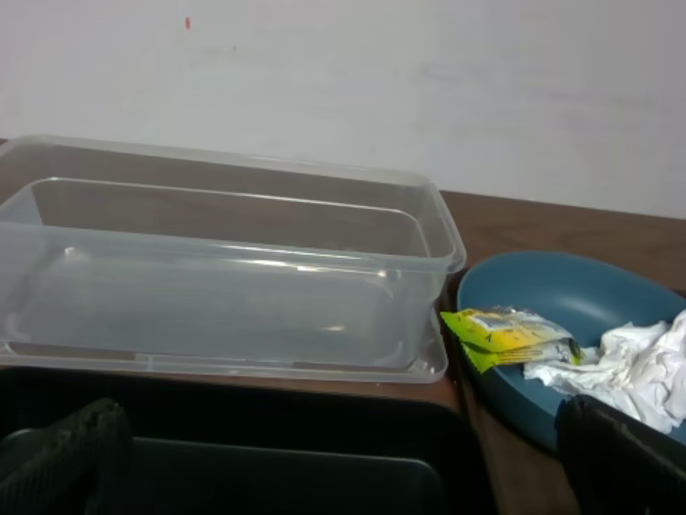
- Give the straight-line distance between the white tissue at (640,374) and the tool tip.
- About 304mm straight-line.
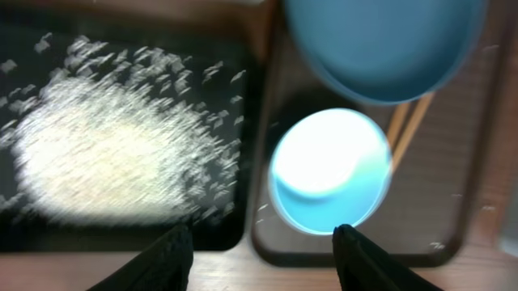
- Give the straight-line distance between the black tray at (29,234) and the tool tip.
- About 243mm straight-line.
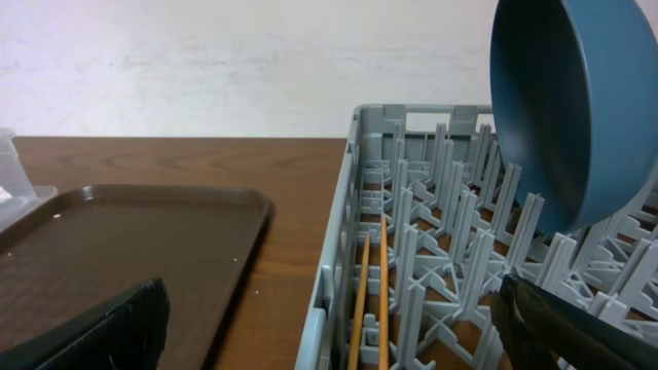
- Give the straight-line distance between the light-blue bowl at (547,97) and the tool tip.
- About 311mm straight-line.
